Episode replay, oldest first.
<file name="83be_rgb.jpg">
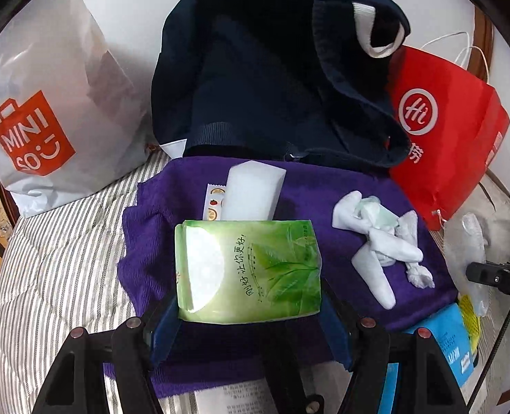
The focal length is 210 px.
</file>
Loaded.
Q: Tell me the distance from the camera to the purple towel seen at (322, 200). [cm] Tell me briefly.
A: It's 25.8 cm away.
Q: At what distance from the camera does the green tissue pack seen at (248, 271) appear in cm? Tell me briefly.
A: The depth is 9.7 cm.
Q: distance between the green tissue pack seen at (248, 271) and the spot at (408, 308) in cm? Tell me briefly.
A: About 18.7 cm apart.
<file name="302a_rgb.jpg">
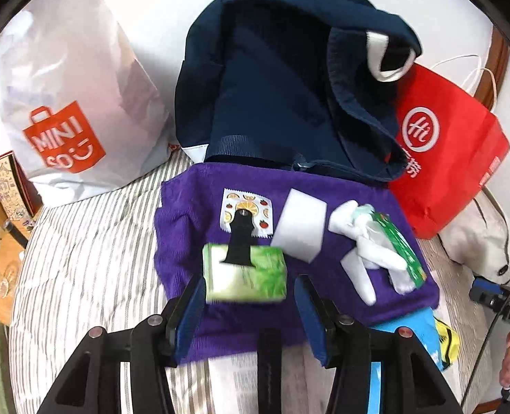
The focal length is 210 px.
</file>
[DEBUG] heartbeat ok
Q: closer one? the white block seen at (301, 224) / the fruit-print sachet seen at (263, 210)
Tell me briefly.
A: Should be the white block.
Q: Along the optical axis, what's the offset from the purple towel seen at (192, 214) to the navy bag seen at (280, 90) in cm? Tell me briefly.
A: Looks like 7.5 cm.
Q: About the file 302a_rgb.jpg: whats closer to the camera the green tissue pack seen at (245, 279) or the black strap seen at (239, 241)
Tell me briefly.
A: It's the green tissue pack.
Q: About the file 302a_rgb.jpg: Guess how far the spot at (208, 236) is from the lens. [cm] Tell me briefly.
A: 22.9 cm, roughly.
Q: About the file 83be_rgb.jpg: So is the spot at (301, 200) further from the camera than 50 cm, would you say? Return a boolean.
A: False
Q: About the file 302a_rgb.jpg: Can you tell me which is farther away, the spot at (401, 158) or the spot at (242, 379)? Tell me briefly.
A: Probably the spot at (401, 158).
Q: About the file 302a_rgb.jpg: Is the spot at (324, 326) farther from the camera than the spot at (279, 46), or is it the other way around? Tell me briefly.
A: That's the spot at (279, 46).
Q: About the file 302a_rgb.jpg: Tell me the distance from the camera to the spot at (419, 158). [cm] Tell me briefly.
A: Depth: 27.3 cm.
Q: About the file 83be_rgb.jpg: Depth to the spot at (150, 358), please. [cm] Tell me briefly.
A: Its depth is about 5.5 cm.
